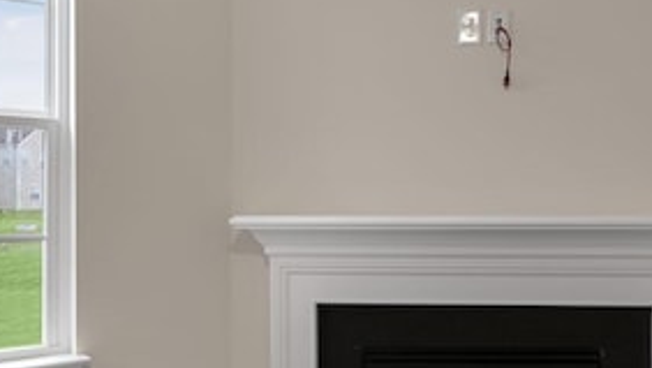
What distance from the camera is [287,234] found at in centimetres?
277

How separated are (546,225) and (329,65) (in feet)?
2.91

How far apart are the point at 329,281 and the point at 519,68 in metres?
0.92

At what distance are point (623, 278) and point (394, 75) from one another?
0.98 metres

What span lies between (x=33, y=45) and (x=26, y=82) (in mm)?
112

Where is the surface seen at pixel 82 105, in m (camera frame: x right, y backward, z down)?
(-0.71, -2.63, -0.22)

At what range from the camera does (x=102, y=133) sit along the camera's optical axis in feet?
8.73

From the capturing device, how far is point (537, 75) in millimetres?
2738

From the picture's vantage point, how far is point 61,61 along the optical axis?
2.66 metres

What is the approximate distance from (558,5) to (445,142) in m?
0.56

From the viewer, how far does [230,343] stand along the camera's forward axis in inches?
113

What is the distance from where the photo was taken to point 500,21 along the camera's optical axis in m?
2.76

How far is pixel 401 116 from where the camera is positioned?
2813mm

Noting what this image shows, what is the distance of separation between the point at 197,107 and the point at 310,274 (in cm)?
65

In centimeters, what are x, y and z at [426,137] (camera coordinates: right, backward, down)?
(33, -279, -15)

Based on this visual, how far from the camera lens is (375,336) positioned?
2768 millimetres

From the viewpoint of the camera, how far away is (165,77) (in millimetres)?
2797

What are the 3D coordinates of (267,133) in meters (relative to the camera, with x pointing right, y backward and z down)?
(-0.19, -2.91, -0.16)
